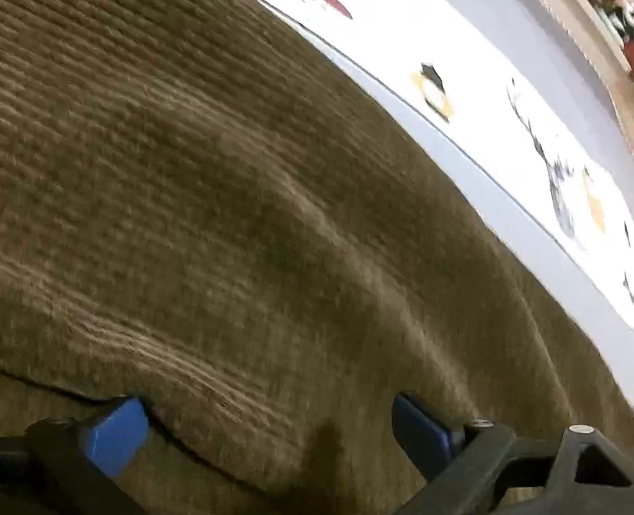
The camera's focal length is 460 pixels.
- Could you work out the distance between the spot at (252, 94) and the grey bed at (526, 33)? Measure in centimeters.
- Around 77.2cm.
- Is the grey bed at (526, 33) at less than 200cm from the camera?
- Yes.
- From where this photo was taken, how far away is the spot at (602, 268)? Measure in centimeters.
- Around 49.6cm.
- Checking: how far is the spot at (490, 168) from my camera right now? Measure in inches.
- Around 14.1in.
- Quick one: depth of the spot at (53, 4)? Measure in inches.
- Around 5.6in.
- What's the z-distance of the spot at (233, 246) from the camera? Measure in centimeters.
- Around 15.7cm.
